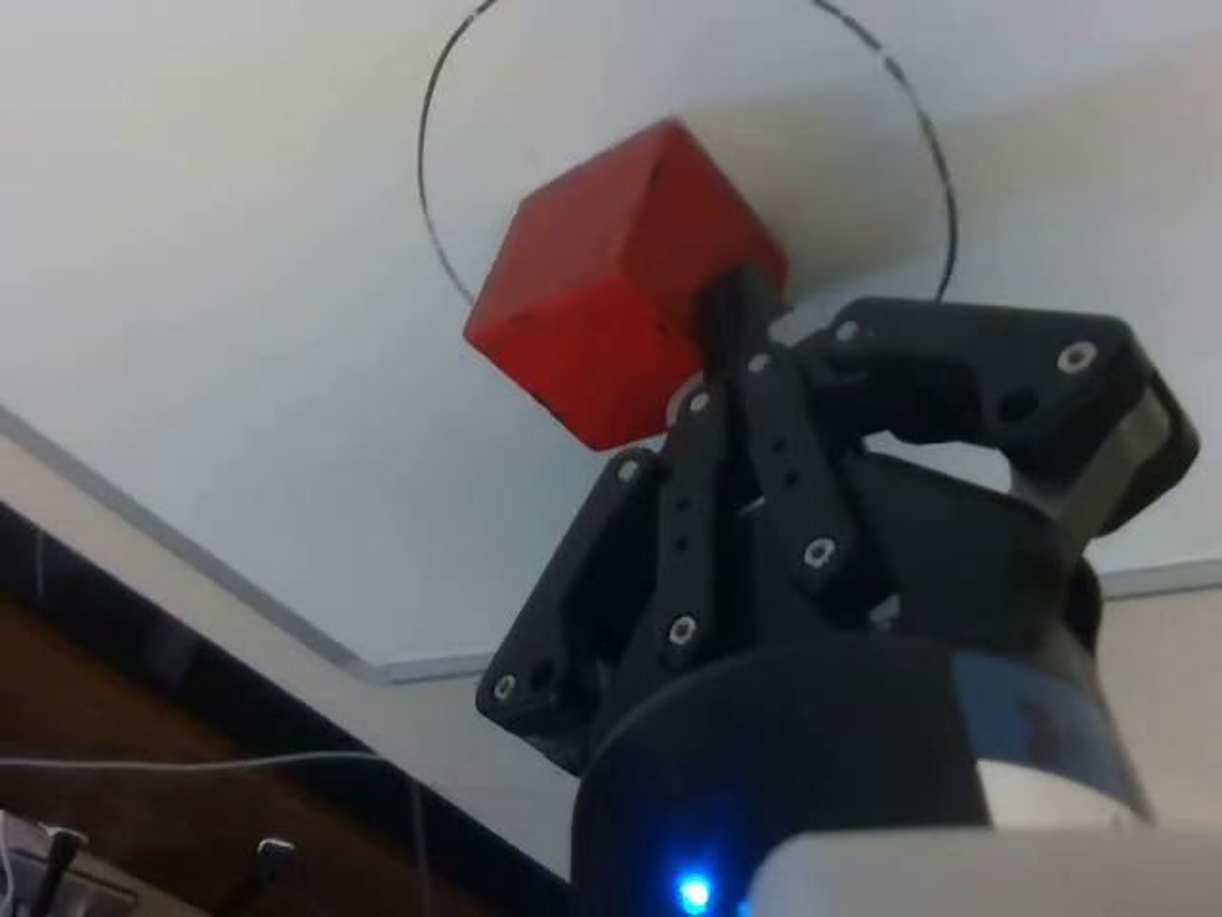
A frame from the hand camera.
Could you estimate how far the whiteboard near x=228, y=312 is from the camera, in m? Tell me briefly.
The whiteboard near x=228, y=312 is at a depth of 0.352 m.
